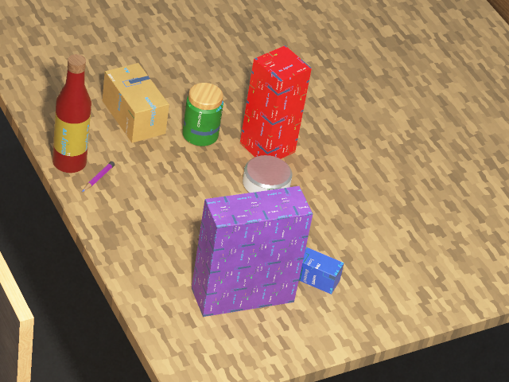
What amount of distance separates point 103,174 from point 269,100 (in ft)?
1.04

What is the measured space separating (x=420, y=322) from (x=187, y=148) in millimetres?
548

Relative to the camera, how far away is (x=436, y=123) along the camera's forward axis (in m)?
3.17

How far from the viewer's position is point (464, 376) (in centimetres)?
354.5

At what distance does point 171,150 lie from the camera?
302.7 cm

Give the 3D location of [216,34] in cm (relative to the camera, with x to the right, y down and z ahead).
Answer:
(-7.4, -30.4, 328.5)

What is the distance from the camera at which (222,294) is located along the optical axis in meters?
2.72

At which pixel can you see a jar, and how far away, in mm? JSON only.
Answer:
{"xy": [203, 114], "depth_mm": 2986}

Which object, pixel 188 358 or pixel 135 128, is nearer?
pixel 188 358

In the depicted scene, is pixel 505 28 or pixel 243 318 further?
pixel 505 28

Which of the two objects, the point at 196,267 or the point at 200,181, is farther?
the point at 200,181

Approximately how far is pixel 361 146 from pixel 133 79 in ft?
1.43

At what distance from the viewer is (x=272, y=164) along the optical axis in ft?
9.79

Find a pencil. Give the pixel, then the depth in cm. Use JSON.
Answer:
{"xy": [99, 175], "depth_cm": 294.2}

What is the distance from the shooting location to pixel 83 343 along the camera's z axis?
136.91 inches

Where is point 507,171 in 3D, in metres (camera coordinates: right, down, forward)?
(0.464, -0.036, 3.103)

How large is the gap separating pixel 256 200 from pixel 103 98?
0.55 m

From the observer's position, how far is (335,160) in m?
3.06

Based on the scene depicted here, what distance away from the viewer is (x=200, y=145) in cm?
303.6
